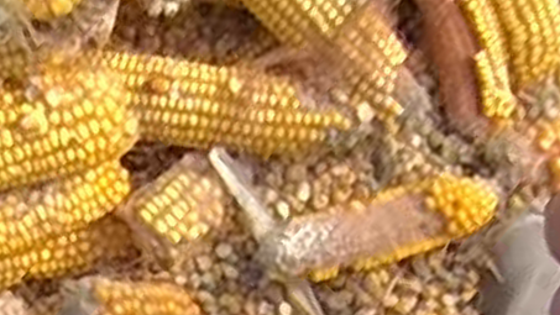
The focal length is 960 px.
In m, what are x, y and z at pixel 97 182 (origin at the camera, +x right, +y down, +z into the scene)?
(-0.100, 0.013, 0.521)

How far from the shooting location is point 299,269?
0.54 m

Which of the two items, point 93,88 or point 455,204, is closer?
point 93,88

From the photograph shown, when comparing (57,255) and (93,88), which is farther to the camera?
(57,255)

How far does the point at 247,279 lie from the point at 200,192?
0.07m

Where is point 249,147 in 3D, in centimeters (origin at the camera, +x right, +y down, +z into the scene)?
(-1.7, -0.5, 53.6)

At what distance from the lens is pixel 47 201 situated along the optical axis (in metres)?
0.51

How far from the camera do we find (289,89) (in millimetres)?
532

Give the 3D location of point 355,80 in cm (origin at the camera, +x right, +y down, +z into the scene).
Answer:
(4.1, -4.2, 53.6)

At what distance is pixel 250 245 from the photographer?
0.57m

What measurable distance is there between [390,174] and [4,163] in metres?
0.24

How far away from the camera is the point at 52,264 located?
54.5 centimetres

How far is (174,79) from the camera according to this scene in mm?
528

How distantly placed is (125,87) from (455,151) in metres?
0.22

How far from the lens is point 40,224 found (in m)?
0.51

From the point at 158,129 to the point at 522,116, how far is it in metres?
0.24

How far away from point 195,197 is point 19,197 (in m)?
0.10

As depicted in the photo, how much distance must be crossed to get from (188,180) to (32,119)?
3.91 inches

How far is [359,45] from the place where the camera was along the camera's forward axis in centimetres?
53.4

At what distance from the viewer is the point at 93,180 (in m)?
0.52
